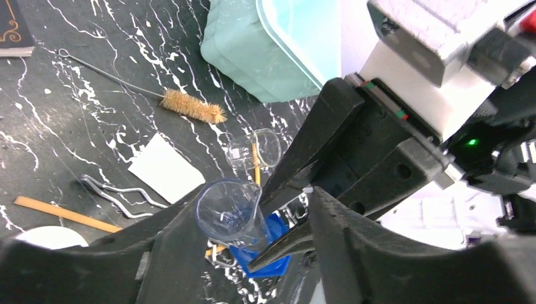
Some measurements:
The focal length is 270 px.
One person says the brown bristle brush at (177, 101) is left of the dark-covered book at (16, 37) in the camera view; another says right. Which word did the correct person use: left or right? Right.
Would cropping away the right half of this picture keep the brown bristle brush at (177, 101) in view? Yes.
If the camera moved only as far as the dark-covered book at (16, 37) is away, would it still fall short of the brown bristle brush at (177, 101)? Yes.
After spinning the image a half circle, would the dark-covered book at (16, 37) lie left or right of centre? Right.
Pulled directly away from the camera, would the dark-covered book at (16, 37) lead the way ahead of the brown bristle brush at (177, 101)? No.
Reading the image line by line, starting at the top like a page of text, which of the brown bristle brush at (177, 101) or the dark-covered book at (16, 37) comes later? The brown bristle brush.
